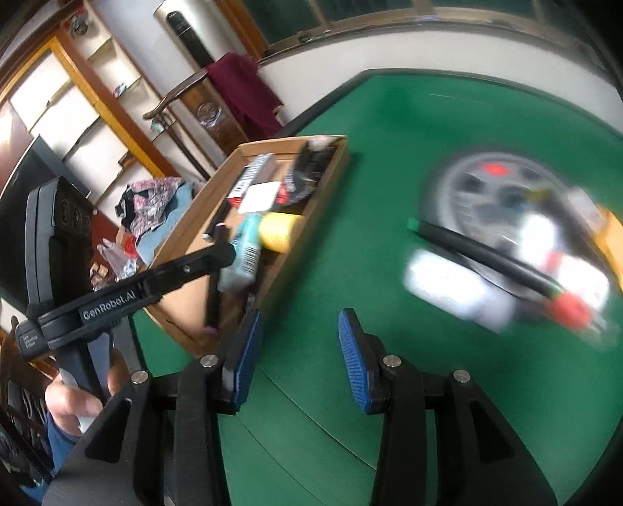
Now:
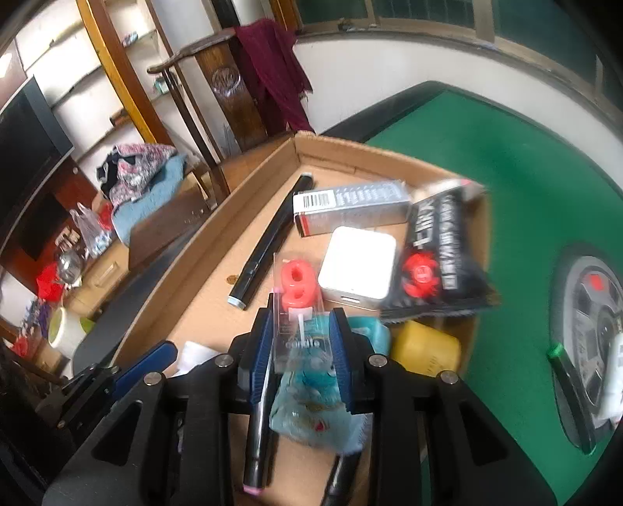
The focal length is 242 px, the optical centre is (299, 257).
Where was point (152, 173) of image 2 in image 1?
[165, 202]
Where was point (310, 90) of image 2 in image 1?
[281, 105]
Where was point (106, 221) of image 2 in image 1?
[131, 250]
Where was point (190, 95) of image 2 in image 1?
[186, 130]
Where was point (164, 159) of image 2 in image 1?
[173, 189]
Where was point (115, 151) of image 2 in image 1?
[129, 189]
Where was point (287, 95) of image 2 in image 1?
[262, 114]
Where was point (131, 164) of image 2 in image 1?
[145, 198]
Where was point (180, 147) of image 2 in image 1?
[186, 177]
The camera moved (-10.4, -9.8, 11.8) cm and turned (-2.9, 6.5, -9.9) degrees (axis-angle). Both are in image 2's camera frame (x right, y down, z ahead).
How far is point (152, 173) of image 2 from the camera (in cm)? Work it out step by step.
Same point in image 1: (165, 202)
Lens distortion: too large to triangulate
Depth by eye ≈ 111.7 cm
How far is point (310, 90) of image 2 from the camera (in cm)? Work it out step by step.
Same point in image 1: (281, 105)
Lens distortion: too large to triangulate
Depth by eye ≈ 78.3 cm
